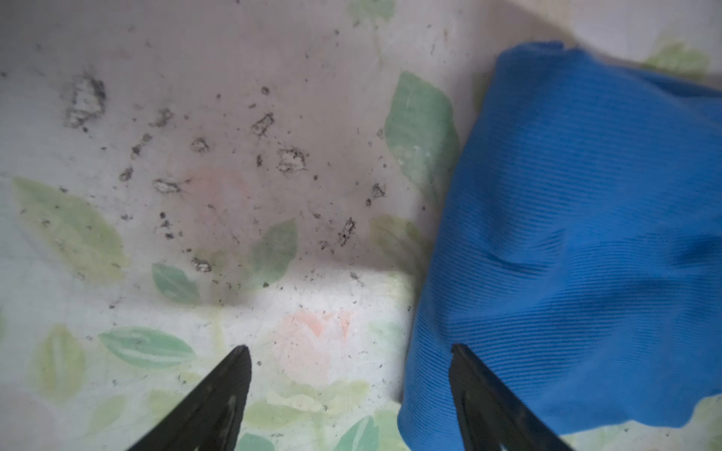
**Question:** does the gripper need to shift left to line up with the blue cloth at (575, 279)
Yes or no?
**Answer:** No.

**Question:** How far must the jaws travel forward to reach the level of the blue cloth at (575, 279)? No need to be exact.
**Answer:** 3 cm in the pointing direction.

